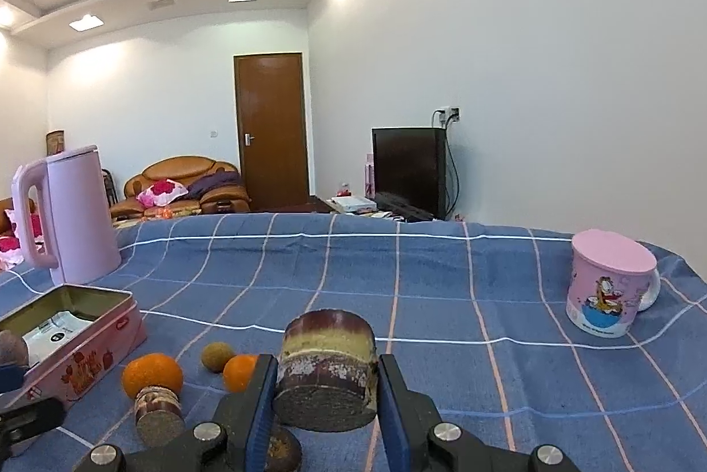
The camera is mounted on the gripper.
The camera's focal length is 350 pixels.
Q1. To line the pink cartoon mug up vertically with the banded brown cylinder near [326, 366] in the picture, must the pink cartoon mug slide to the left?
A1. Yes

Q2. Taking x as the pixel column, increasing rightward, which object would argmax over x return: the pink cartoon mug or the banded brown cylinder near [326, 366]?
A2. The pink cartoon mug

Q3. If you cropped rows off the bottom of the photo one at a time, which of the banded brown cylinder near [326, 366] or the pink cartoon mug would disappear first?
A3. The banded brown cylinder

Q4. If the pink cartoon mug were picked up and set down right beside the banded brown cylinder near [326, 366], would it have moved mostly toward the camera or away from the camera?
A4. Toward the camera

Q5. Towing the banded brown cylinder near [326, 366] and the pink cartoon mug away from the lens together, is the pink cartoon mug the trailing one?
A5. No

